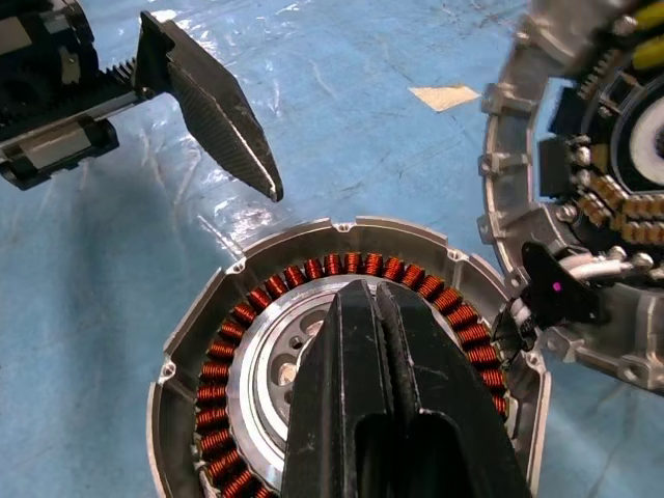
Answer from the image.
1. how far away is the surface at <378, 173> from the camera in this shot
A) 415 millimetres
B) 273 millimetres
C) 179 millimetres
C)
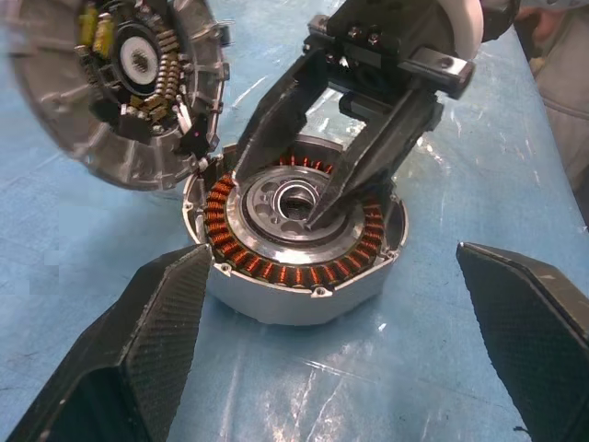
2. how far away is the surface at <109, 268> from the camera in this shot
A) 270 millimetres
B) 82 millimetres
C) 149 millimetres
C)
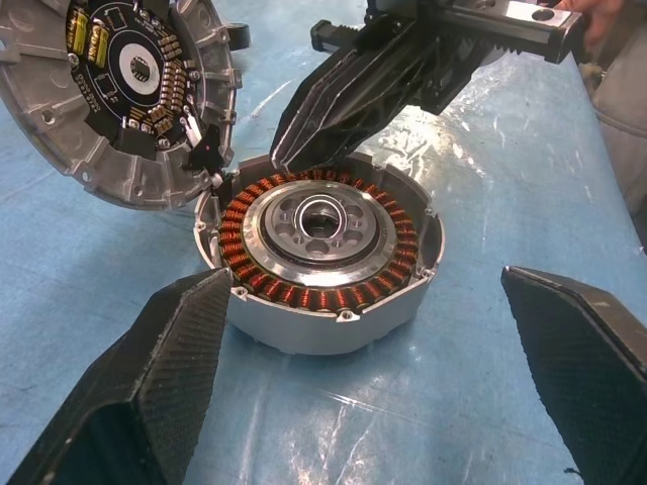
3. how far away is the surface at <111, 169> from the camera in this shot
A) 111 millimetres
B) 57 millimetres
A)
